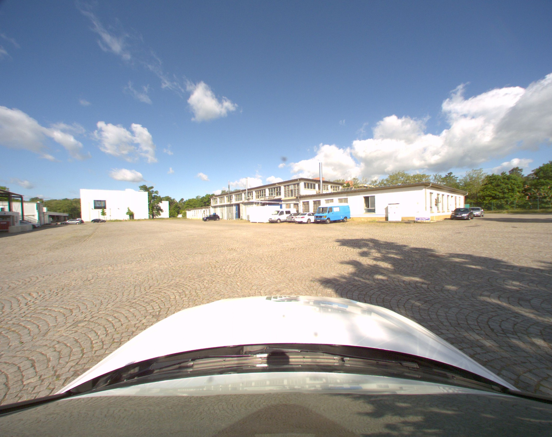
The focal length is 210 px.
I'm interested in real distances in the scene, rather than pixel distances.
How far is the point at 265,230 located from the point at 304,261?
1040 centimetres

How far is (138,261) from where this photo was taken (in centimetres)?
686

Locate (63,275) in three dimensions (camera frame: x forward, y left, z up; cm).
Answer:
(533, 558, -147)

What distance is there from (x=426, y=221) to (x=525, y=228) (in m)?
8.94

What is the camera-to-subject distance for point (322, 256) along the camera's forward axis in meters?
7.53

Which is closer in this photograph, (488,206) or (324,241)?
(324,241)

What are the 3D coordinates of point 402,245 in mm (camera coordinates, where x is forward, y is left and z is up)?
(9379, -5575, -1272)

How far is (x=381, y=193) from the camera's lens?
25923 millimetres

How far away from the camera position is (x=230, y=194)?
5562cm

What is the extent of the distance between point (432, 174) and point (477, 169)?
999 centimetres

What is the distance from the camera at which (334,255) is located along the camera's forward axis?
7.60m

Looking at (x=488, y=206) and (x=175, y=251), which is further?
(x=488, y=206)

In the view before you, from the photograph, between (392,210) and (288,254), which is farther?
(392,210)

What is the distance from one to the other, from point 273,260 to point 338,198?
83.2 feet

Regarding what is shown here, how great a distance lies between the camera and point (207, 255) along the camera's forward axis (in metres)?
7.77

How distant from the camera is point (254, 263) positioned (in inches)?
264

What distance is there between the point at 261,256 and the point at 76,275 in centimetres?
515

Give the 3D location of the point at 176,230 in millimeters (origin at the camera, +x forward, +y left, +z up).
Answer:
(22081, 11012, -1363)

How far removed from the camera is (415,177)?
6550 cm

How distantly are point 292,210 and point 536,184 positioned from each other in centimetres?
6032

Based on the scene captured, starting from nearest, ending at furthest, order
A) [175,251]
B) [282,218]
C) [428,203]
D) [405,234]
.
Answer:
[175,251] → [405,234] → [428,203] → [282,218]

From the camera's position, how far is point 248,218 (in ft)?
137

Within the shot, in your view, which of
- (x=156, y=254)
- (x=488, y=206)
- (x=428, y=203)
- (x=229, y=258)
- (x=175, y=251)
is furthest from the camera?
(x=488, y=206)
